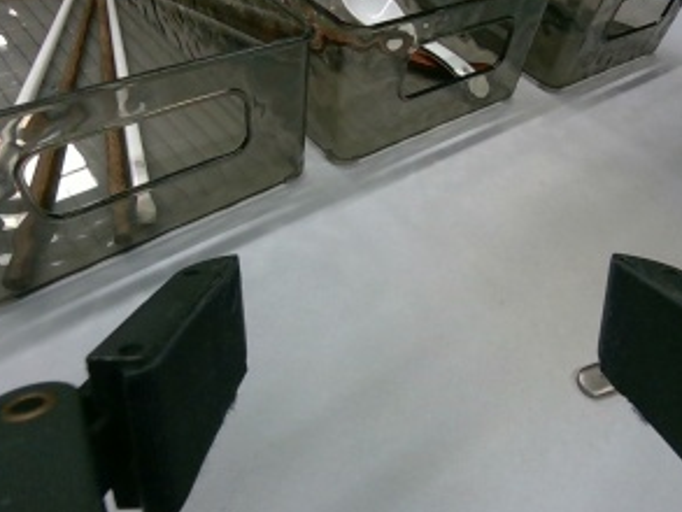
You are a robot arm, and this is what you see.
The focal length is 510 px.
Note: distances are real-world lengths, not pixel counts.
Say how far pixel (459,240) is from pixel (671,364).
Answer: 0.168 meters
Which is closer to where the photo was taken from, pixel (357,47) or pixel (3,17)?
Answer: Pixel (357,47)
Estimate the distance that separates pixel (406,205) and pixel (31,91).
Answer: 0.205 meters
How far does the camera sit from pixel (671,364)?
Answer: 0.077 meters
Along the viewing direction, how far away is pixel (459,240)?
Answer: 0.242 meters
From where this photo was taken, how far away is pixel (31,91)?
Answer: 0.276 meters
distance camera pixel (406,205)
Answer: 0.254 meters
Camera-to-pixel (671,19) range?
Answer: 0.373 meters
